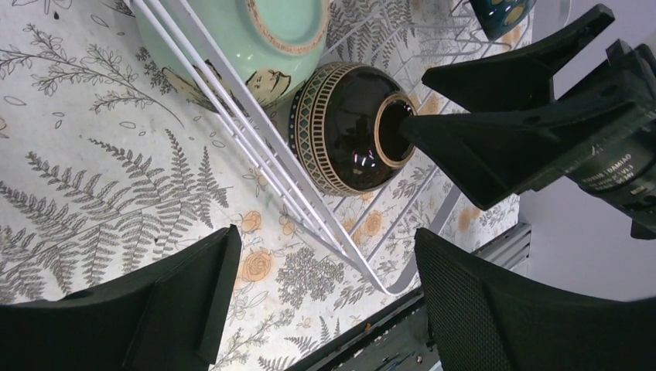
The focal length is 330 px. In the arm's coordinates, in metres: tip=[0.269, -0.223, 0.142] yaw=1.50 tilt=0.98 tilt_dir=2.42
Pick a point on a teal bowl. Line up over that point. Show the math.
Teal bowl: pixel (267, 32)
Going straight down, the gripper lands at: (207, 194)
Offset right in the picture ≈ -0.002 m
Offset up in the picture ≈ 0.093 m
Picture right, in the arm's axes = (cos(yaw), sin(yaw)) = (cos(1.50), sin(1.50)) = (0.071, 0.997)
Picture up, in the arm's axes = (-sin(yaw), cos(yaw)) = (-0.997, 0.071)
Move = offset right · picture right + offset up · picture up = -0.002 · (0.071, 0.997) + 0.093 · (-0.997, 0.071) = (-0.093, 0.005) m
Goal = tip + move = (0.269, -0.223) + (-0.093, 0.005) = (0.176, -0.218) m
Distance to move = √((-0.093)² + 0.005²) = 0.093 m
Lined up already (within 0.02 m)? 0.093 ≥ 0.02, so no
